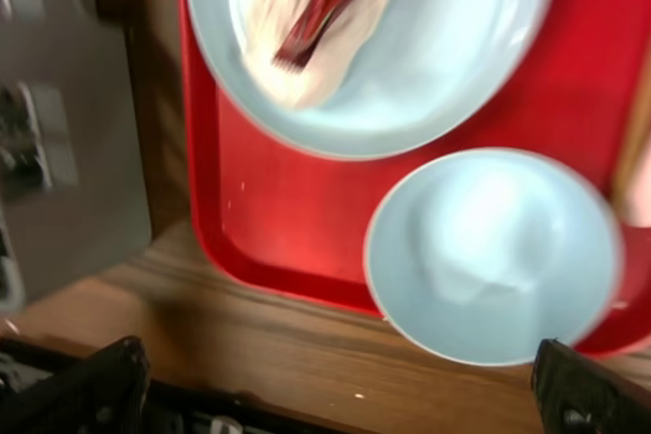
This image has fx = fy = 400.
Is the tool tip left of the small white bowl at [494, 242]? yes
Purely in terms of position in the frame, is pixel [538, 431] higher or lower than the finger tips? lower
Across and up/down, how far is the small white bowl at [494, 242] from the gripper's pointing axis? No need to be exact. right: 4 inches; down: 2 inches
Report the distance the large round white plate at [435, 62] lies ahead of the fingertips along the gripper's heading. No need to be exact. ~6 inches
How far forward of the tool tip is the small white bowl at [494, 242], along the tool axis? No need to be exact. ~6 inches
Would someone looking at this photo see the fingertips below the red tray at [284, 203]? yes
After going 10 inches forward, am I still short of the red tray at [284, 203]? no
